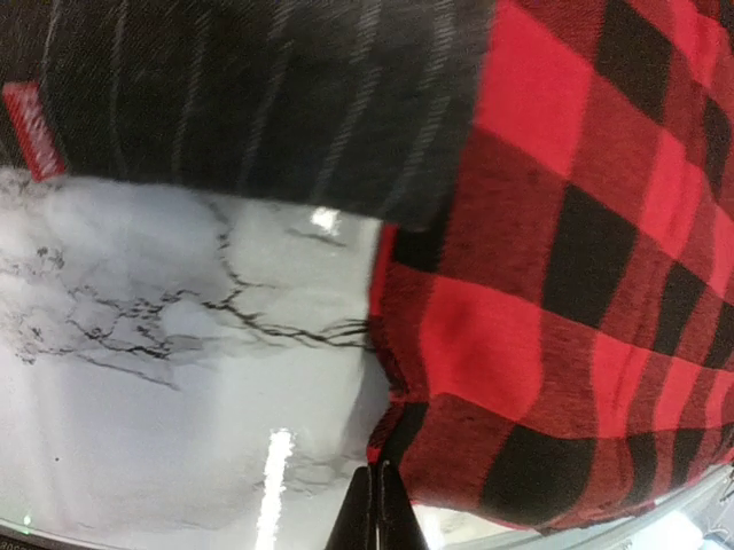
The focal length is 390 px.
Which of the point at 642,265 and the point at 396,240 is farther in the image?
the point at 642,265

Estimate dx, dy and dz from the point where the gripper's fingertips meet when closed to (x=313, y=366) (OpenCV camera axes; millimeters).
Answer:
(-16, -32, 3)

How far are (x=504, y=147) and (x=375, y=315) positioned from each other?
0.055 m

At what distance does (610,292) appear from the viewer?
118 mm

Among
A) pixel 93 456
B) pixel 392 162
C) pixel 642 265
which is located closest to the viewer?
pixel 392 162

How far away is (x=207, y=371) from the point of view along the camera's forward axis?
3.47 inches

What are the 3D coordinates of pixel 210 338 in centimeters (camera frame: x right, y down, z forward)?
(-3.9, 1.3, 8.6)

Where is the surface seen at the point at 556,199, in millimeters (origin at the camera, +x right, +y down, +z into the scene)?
(53, -24, 102)

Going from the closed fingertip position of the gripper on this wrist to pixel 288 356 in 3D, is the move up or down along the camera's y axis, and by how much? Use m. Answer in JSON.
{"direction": "up", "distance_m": 0.035}

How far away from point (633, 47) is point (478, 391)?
0.424 ft

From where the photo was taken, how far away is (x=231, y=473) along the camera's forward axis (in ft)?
0.321

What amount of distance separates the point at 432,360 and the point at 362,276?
0.100 feet

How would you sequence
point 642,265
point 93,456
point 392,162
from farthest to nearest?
point 642,265 → point 93,456 → point 392,162

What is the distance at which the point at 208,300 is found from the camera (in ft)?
0.276

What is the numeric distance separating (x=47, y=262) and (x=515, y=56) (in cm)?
12.9

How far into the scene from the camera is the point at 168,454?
91 mm

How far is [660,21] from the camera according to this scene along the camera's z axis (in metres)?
0.096

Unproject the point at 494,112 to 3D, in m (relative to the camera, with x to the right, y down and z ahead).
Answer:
(0.031, -0.044, 0.089)

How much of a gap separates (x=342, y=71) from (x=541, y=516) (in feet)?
0.474

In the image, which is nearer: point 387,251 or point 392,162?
point 392,162

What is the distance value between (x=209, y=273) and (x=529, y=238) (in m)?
0.083

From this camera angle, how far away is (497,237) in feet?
0.322

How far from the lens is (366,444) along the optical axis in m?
0.108

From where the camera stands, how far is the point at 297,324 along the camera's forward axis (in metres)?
0.092

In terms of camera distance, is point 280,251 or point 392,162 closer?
point 392,162

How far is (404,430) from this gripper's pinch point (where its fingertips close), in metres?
0.018

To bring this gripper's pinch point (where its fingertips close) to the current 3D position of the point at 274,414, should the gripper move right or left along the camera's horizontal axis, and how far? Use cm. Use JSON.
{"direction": "left", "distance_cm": 2.7}
